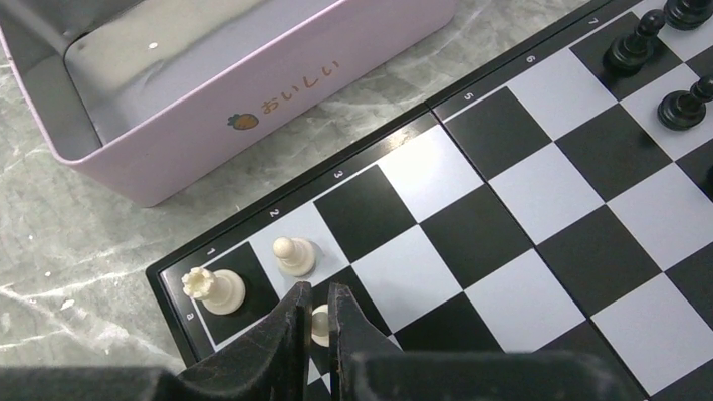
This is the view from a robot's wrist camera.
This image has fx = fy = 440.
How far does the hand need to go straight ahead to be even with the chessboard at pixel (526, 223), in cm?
approximately 3.3 centimeters

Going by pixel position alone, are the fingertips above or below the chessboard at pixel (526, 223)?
below

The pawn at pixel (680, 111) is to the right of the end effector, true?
yes

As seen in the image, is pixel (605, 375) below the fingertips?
yes

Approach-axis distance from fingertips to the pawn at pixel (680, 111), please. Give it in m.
approximately 0.063 meters

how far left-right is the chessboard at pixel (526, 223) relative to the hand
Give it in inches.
right: 3.1 inches

